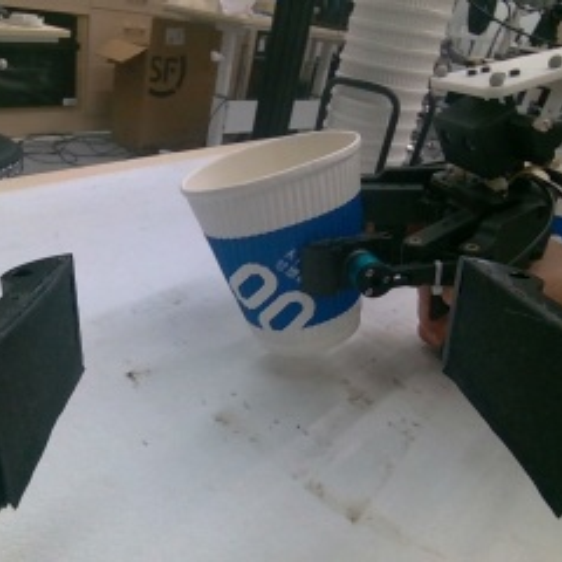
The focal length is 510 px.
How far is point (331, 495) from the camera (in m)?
0.209
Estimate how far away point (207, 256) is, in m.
0.382
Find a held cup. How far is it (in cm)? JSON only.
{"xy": [284, 247], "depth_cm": 22.3}
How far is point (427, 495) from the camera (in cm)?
21.6
